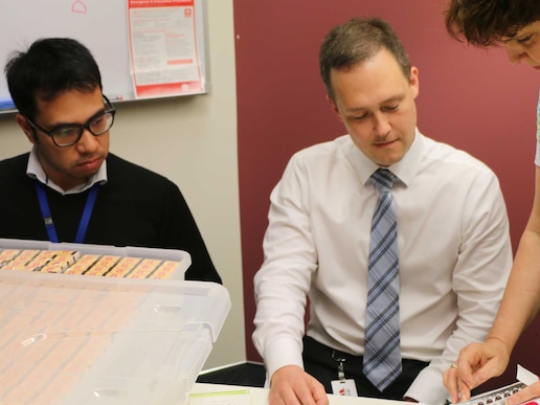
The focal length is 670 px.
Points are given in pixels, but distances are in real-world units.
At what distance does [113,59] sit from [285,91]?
60 centimetres

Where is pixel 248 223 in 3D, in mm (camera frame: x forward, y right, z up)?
(2605, -81, -81)

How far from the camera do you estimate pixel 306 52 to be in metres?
2.30

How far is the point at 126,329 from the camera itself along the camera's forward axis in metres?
0.91

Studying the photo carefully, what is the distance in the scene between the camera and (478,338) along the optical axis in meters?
1.60

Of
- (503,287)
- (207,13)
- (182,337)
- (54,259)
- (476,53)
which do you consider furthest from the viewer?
(207,13)

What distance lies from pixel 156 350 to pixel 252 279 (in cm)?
177

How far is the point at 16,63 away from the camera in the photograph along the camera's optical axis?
170 cm

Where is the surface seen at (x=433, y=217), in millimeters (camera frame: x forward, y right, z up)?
(1689, 422, -38)

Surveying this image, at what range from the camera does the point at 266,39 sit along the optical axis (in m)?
2.38

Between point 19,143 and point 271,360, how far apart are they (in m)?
1.03

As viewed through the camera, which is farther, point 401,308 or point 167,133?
point 167,133

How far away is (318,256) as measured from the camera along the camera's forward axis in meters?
1.78

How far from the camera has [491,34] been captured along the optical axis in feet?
3.27

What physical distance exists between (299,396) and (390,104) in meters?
0.73

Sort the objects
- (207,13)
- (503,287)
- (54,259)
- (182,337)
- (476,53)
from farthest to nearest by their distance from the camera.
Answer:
1. (207,13)
2. (476,53)
3. (503,287)
4. (54,259)
5. (182,337)

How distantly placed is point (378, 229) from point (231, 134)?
3.30 ft

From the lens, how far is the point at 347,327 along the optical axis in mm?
1745

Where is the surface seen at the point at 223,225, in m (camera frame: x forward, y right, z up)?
(2.58, -0.18, -0.09)

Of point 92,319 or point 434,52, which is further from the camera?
point 434,52

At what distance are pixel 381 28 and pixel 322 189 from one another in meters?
0.45

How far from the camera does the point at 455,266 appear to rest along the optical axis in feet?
5.53

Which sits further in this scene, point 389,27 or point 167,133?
point 167,133
